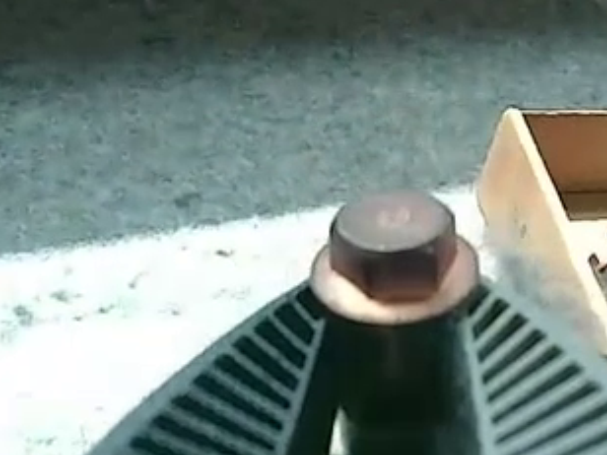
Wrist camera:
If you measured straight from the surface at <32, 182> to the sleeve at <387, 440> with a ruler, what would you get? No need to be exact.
About 27cm
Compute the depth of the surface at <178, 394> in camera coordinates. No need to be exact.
About 10cm
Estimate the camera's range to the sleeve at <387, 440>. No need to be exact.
About 13cm
